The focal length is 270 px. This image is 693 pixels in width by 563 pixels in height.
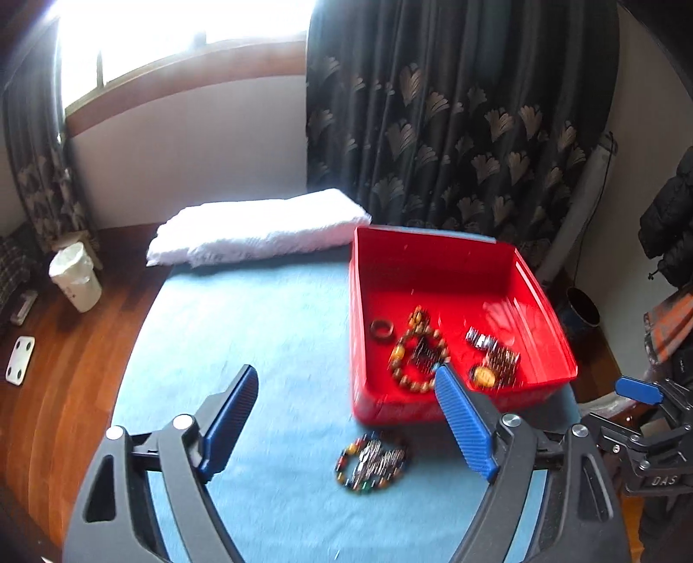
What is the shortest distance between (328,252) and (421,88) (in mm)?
647

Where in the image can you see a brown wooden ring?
(382, 330)

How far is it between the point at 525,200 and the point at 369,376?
113.1cm

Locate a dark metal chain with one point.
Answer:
[372, 464]

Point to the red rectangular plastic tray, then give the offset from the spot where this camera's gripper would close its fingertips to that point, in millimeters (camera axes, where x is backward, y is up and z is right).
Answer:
(437,264), offset (-247, 80, 135)

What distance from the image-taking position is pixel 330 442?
0.215 m

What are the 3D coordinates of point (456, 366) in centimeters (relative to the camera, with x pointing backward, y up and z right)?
(-28.0, -8.2, 12.7)

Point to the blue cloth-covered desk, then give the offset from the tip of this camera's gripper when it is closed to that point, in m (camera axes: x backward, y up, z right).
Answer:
(242, 328), offset (-0.160, -0.005, -0.120)

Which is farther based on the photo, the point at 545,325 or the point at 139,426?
the point at 545,325

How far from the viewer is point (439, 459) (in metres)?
0.206

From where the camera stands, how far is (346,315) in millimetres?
318

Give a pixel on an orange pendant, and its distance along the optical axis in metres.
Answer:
(485, 376), 0.262 metres

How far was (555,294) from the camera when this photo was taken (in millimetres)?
1033

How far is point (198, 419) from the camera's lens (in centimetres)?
7.0

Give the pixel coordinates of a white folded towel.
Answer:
(260, 228)

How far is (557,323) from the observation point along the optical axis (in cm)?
24.9

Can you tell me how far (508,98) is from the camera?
2.065ft

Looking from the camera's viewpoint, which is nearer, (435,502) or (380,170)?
(435,502)

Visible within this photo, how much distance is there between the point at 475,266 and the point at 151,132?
1242 millimetres

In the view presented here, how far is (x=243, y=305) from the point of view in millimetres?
314

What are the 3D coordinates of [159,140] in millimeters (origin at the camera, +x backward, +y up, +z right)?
(-760, 644, -781)

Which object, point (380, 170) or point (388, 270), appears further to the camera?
point (380, 170)

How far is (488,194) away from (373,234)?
0.872m
